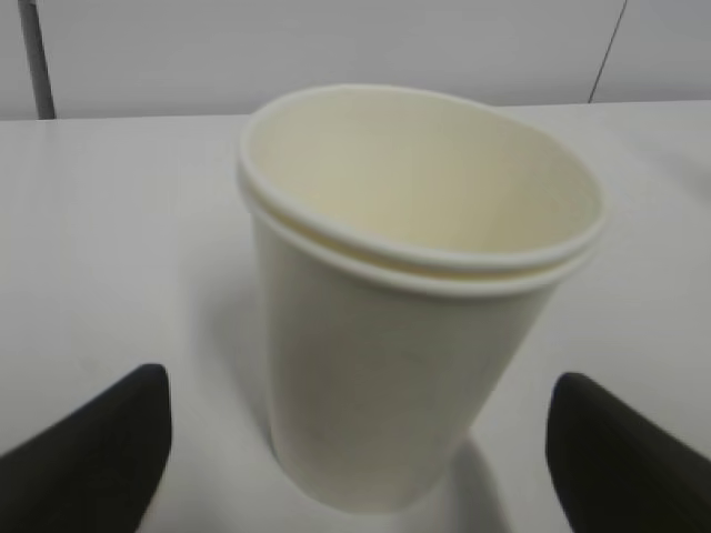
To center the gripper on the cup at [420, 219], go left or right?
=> right
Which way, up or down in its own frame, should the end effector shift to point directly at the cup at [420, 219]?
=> up
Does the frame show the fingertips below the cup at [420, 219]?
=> yes
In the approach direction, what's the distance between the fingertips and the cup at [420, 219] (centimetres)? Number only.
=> 3.9
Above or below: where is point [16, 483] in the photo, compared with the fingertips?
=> below
